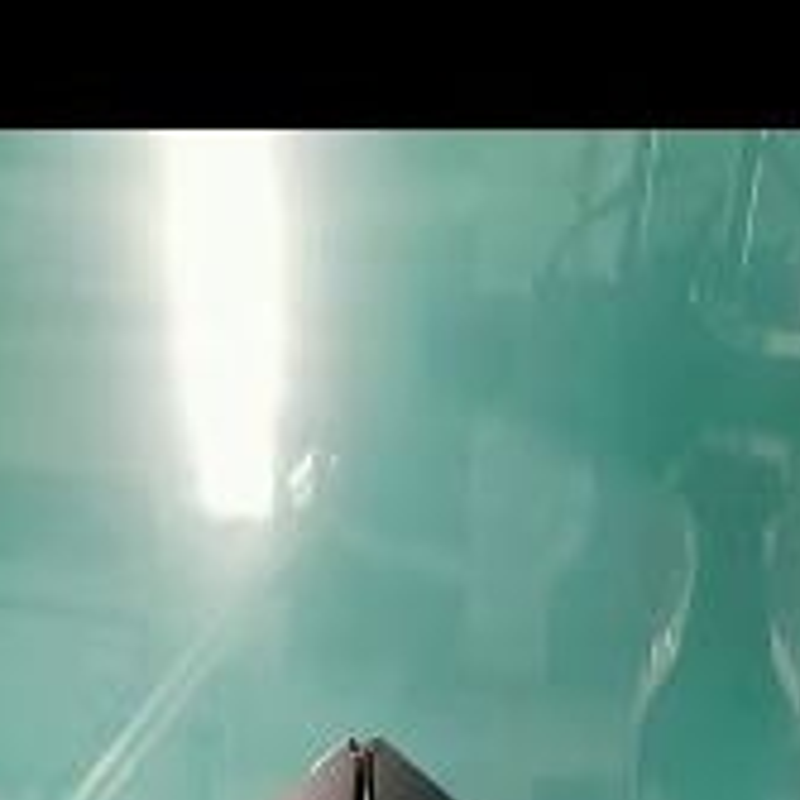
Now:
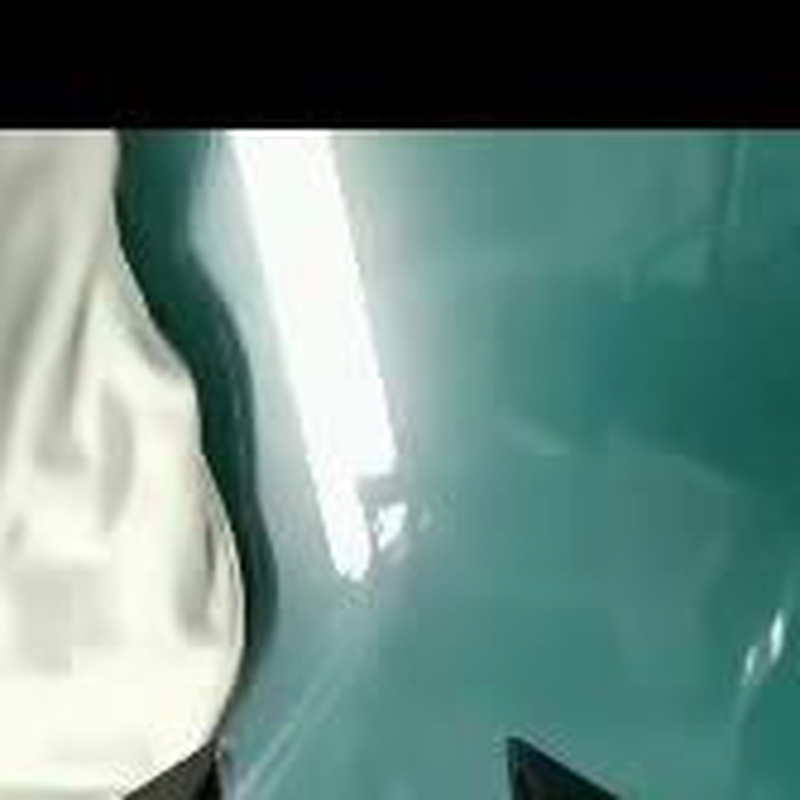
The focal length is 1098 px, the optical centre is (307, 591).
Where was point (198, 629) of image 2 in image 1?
moved
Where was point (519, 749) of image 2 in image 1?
on the gripper
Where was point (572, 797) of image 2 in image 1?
on the gripper
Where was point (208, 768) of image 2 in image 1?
on the gripper
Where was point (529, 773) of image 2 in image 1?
on the gripper
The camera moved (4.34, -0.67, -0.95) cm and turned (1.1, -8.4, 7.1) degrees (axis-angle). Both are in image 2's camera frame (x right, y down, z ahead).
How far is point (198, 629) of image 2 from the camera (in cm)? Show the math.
In image 1: it moved, so can't triangulate
Estimated depth ≈ 27.2 cm
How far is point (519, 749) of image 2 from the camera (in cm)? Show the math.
In image 1: it moves with the camera, so can't triangulate
Estimated depth ≈ 16.0 cm
